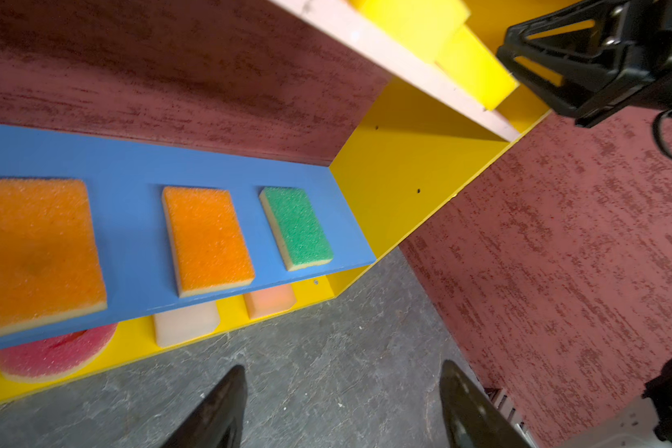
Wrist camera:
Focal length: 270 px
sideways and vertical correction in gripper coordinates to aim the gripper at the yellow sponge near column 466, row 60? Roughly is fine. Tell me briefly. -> Shift 89 mm to the right and 95 mm up.
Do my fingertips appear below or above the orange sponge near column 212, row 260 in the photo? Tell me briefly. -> In the photo, the fingertips are below the orange sponge near column 212, row 260.
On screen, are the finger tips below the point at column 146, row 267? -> Yes.
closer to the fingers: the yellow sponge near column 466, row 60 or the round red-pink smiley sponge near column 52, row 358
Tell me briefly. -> The yellow sponge is nearest.
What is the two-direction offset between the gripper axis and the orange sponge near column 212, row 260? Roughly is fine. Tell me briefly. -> Shift 131 mm to the left and 72 mm down.
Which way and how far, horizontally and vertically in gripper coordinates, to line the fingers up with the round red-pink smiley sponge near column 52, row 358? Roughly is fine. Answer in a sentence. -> Move the gripper 274 mm to the left and 138 mm down.
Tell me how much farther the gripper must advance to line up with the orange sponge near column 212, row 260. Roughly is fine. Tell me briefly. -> 174 mm more.
